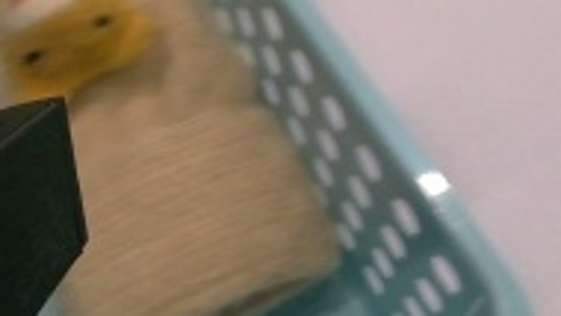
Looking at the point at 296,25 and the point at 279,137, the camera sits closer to the point at 296,25.
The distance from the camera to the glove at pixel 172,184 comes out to 17.1 centimetres.
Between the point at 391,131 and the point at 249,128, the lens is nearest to the point at 391,131.
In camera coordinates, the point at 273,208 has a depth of 17.2 centimetres.
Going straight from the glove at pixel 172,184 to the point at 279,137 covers 3.2 centimetres.
